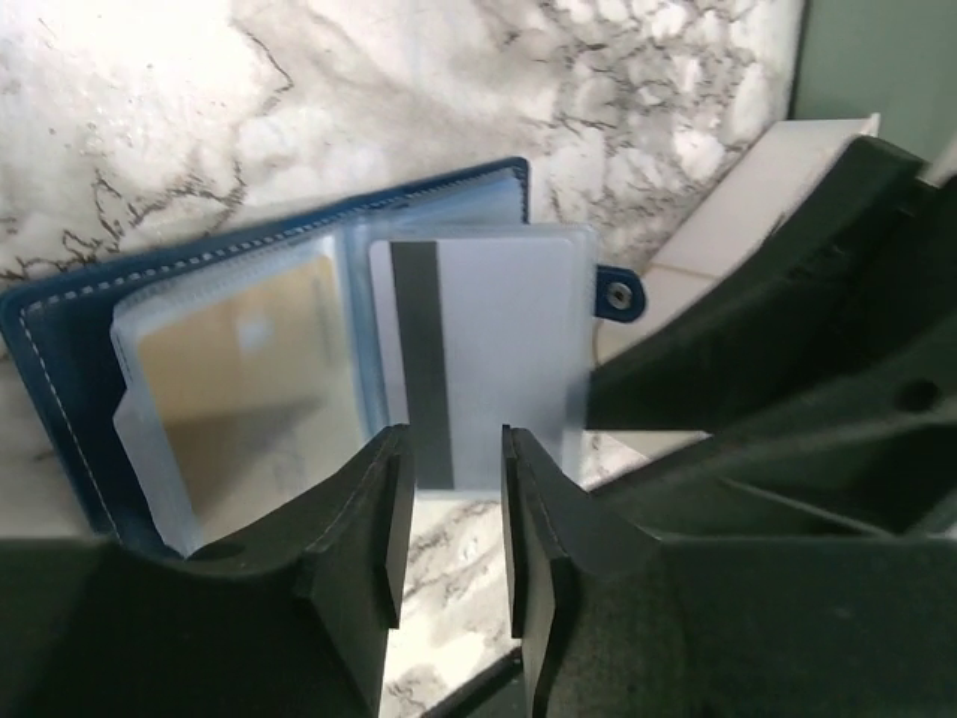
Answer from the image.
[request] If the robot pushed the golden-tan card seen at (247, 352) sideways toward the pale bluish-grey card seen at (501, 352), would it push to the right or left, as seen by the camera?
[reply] right
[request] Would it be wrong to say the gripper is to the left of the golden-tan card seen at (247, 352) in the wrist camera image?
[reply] yes
